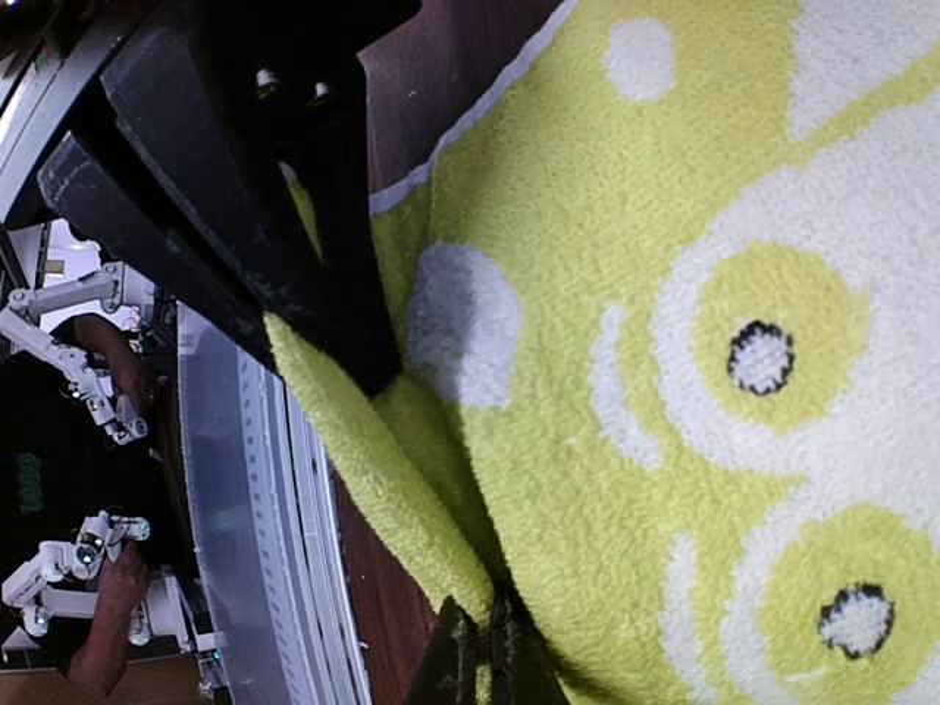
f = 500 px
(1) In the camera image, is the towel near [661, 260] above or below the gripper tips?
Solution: above
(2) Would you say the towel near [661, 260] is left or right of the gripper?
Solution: right
